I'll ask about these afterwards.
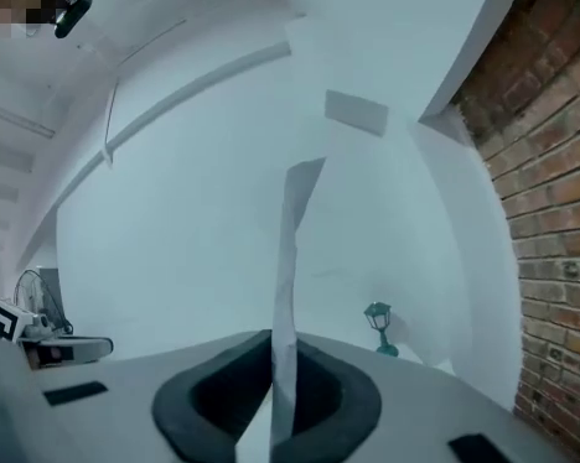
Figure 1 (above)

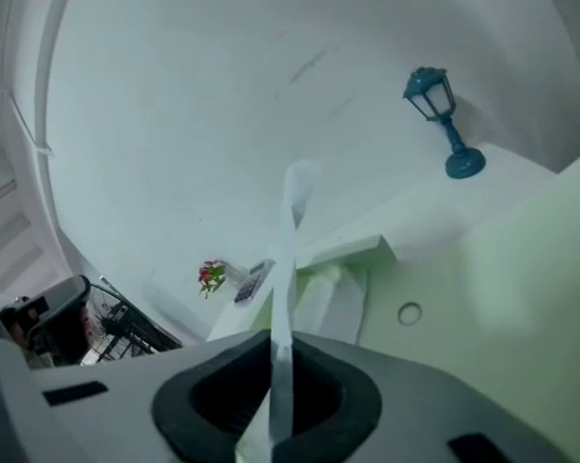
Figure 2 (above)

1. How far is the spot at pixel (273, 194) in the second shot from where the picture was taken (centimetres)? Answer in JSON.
{"result_cm": 44.1}
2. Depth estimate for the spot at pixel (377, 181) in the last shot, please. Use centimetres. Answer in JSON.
{"result_cm": 36.6}
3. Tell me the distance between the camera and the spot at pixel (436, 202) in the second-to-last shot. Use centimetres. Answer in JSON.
{"result_cm": 46.3}
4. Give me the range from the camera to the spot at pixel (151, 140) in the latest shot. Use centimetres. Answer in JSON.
{"result_cm": 42.5}
